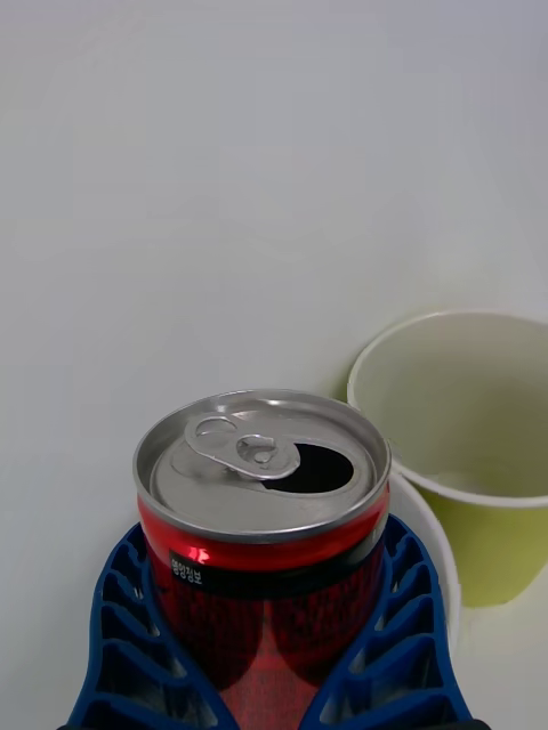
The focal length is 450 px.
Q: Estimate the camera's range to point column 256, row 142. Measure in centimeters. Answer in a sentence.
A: In camera coordinates, point column 256, row 142 has a depth of 26.9 centimeters.
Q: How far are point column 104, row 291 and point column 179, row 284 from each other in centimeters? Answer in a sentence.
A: As the crow flies, point column 104, row 291 to point column 179, row 284 is 4.6 centimeters.
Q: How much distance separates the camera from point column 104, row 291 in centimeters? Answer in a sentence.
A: From where the picture was taken, point column 104, row 291 is about 24.8 centimeters away.
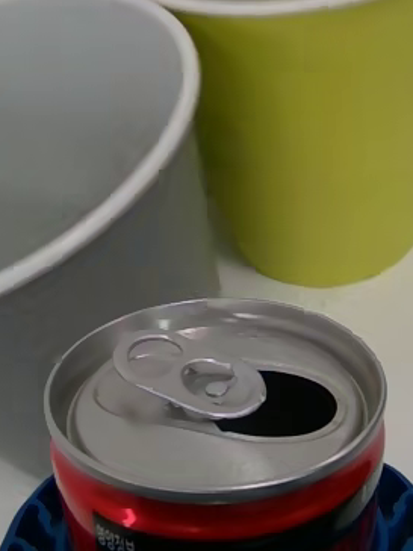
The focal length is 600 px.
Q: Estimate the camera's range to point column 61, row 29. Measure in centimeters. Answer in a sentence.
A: In camera coordinates, point column 61, row 29 has a depth of 29.8 centimeters.
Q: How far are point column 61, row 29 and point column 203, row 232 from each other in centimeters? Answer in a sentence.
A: As the crow flies, point column 61, row 29 to point column 203, row 232 is 12.7 centimeters.
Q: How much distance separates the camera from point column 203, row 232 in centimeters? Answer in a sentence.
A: From where the picture was taken, point column 203, row 232 is about 28.0 centimeters away.
